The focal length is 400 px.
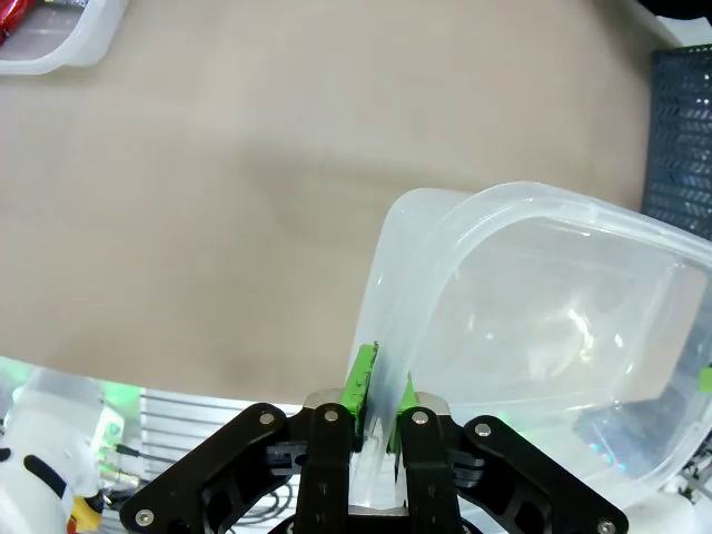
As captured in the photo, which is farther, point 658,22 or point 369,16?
point 658,22

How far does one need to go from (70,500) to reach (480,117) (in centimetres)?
60.1

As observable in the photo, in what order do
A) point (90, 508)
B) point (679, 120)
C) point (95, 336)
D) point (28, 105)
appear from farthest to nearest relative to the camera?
point (90, 508) > point (679, 120) > point (95, 336) > point (28, 105)

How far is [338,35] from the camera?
0.302m

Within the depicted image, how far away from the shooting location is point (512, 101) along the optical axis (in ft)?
1.178

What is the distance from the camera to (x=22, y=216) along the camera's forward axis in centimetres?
27.0

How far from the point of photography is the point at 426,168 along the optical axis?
0.357 m

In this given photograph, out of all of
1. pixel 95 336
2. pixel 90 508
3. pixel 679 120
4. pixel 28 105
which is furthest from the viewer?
pixel 90 508

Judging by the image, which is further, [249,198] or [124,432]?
[124,432]

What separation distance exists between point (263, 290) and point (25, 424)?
355 mm

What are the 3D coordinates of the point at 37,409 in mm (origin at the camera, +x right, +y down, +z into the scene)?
(-396, 170, 368)

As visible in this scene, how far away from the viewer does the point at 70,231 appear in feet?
0.948

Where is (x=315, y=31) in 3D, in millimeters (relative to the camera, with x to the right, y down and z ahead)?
(-34, -202, 296)

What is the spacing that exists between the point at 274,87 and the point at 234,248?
0.459 feet

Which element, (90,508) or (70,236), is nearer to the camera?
(70,236)

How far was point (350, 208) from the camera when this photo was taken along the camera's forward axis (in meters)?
0.350

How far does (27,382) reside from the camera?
40.4 centimetres

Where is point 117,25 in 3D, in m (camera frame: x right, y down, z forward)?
(-0.199, -0.207, 0.249)

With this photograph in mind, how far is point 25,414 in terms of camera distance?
35.5 cm

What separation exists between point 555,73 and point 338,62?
0.239 meters

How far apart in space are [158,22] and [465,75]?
0.279 metres

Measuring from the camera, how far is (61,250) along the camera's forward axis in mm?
291

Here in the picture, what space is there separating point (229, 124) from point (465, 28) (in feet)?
0.775
